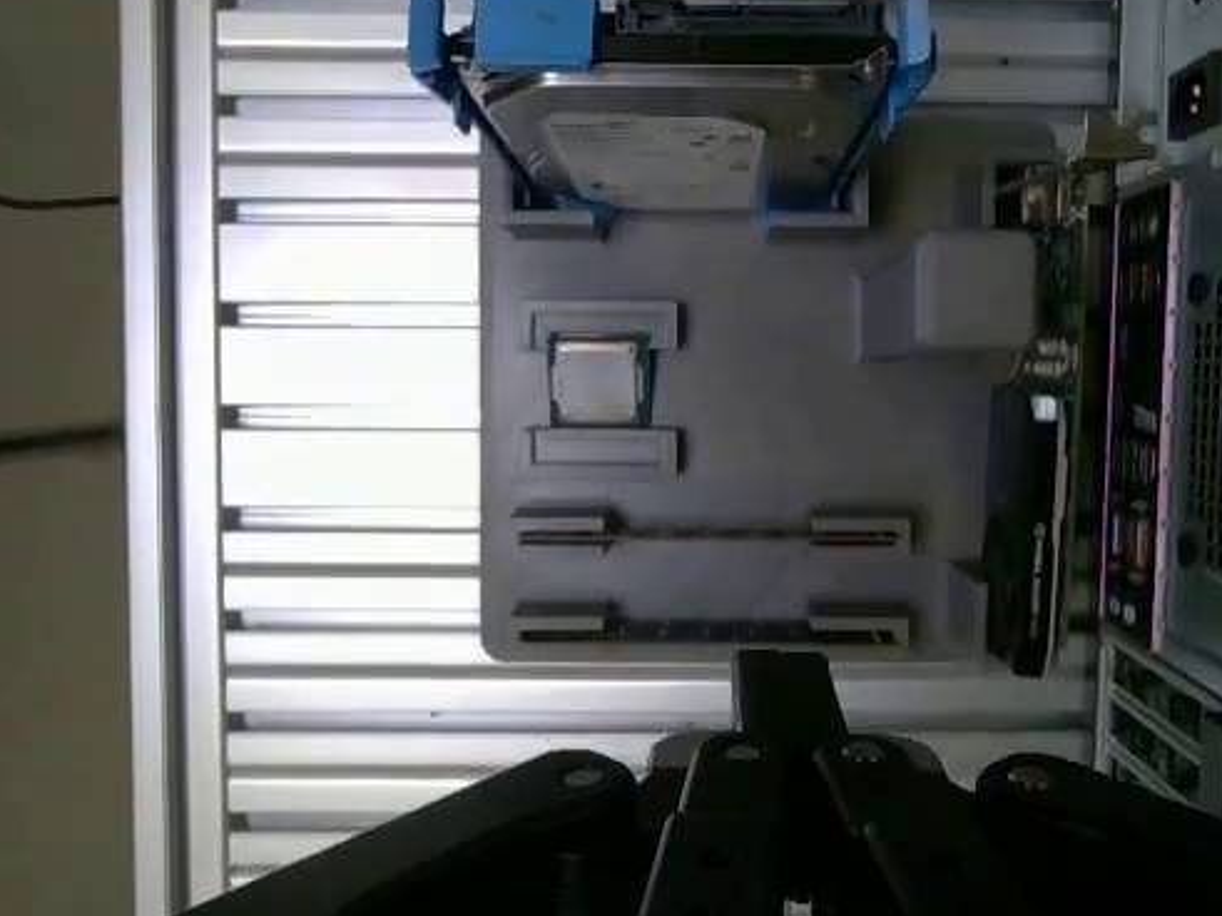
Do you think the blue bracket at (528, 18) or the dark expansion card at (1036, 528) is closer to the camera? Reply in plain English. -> Of the blue bracket at (528, 18) and the dark expansion card at (1036, 528), the camera is closer to the blue bracket.
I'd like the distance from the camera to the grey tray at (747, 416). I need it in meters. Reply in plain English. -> The grey tray at (747, 416) appears at a camera distance of 0.370 m.
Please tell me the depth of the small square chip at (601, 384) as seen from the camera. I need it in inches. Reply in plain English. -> The z-distance from the camera to the small square chip at (601, 384) is 14.2 in.
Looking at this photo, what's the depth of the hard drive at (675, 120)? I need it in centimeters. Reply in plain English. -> Seen from the camera, the hard drive at (675, 120) lies at a depth of 25.0 cm.
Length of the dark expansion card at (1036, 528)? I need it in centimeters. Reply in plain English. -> Measured end to end, the dark expansion card at (1036, 528) is approximately 9.4 cm.
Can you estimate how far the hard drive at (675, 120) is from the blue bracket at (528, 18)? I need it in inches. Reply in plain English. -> Between the blue bracket at (528, 18) and the hard drive at (675, 120), the distance is 1.9 in.
